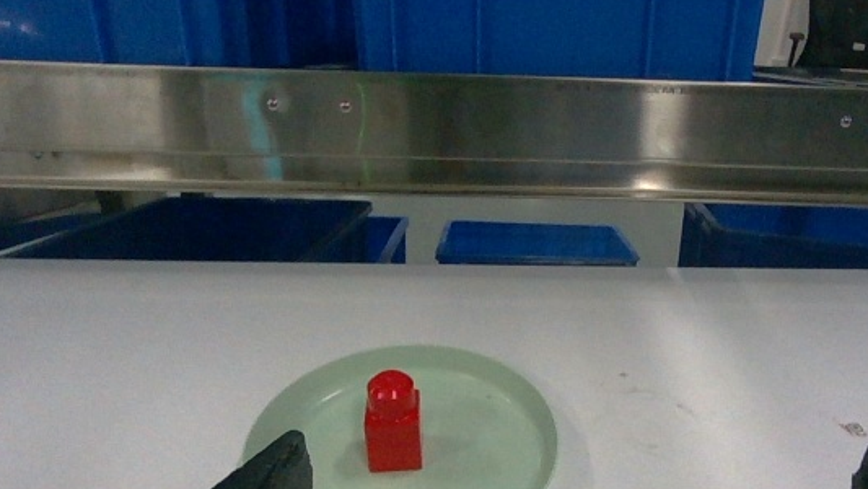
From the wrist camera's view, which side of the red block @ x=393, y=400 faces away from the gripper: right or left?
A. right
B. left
B
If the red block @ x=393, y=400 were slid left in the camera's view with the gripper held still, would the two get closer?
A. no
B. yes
A
